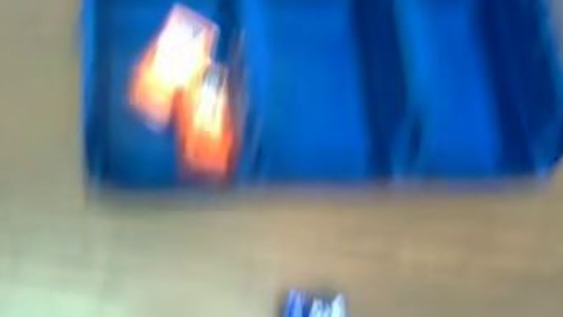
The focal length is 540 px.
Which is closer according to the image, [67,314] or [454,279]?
[67,314]

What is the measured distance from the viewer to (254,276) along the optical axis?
345 mm

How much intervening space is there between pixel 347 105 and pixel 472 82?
9.9 centimetres

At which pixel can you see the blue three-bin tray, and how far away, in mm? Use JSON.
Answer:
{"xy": [318, 58], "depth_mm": 409}

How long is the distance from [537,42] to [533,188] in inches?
4.30

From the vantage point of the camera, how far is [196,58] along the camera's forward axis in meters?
0.36

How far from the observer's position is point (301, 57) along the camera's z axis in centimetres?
40.6

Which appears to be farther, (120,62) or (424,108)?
(120,62)

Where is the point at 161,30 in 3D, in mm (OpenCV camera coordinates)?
(-83, -88, 372)

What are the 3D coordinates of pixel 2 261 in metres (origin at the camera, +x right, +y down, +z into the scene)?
(-0.172, 0.063, 0.311)

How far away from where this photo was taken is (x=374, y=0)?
0.38 m

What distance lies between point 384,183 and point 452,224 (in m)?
0.07

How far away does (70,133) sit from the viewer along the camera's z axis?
348mm

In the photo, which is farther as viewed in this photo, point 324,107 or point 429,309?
point 324,107

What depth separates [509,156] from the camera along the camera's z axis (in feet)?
1.30

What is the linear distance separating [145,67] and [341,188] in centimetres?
15.4

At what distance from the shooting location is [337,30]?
421mm

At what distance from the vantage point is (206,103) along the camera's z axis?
34.8cm
